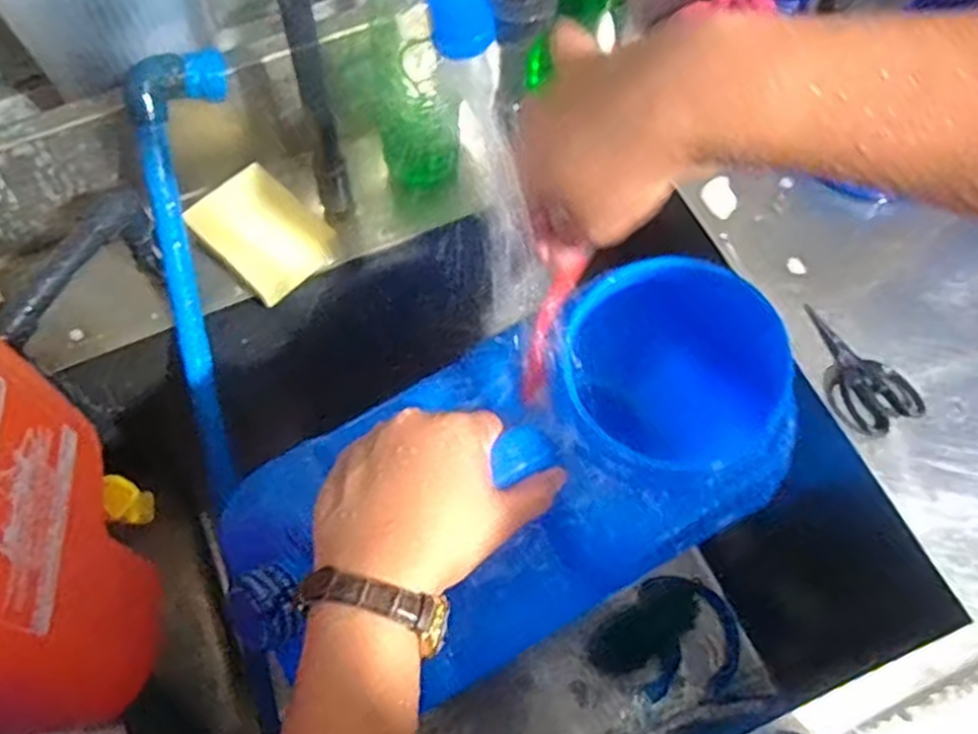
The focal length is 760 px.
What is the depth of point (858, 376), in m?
0.558
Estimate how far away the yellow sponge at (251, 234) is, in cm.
59.5
